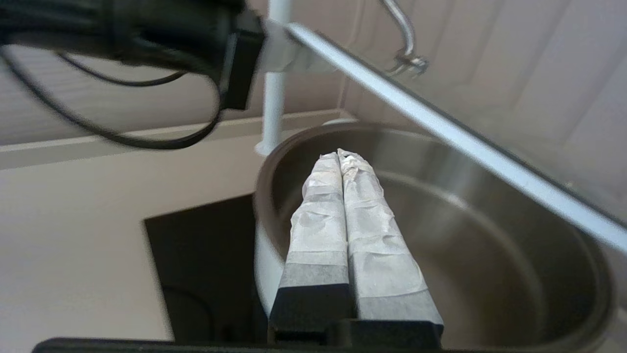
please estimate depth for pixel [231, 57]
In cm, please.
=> It's 20.9 cm away.
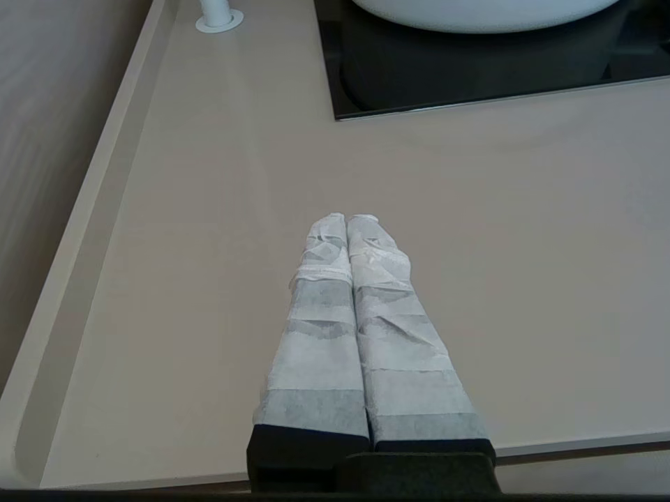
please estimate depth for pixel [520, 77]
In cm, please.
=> It's 40.2 cm away.
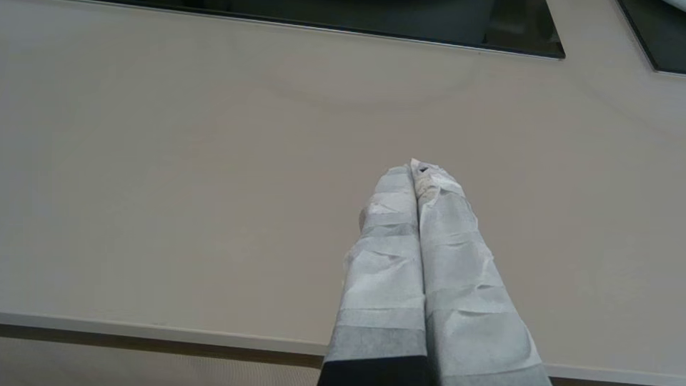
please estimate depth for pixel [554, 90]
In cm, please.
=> It's 35.7 cm away.
